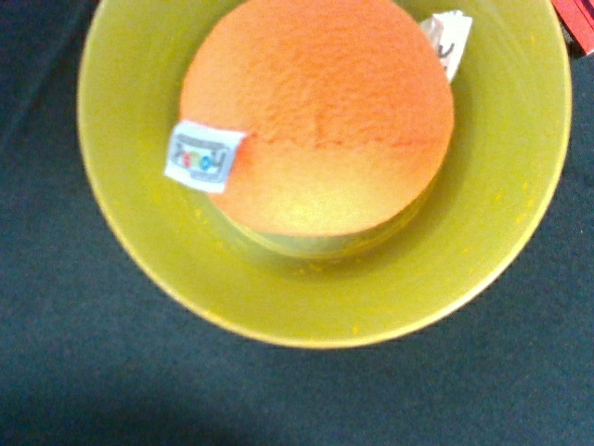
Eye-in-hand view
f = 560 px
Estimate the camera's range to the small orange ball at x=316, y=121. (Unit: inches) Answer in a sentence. The depth is 4.8 in.
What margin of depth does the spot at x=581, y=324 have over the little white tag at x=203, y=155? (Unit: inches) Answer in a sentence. The spot at x=581, y=324 sits 2.1 in further back.
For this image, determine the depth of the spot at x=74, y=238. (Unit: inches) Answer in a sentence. I'd say 7.4 in.
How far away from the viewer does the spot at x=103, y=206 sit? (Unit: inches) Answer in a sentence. The spot at x=103, y=206 sits about 5.4 in away.
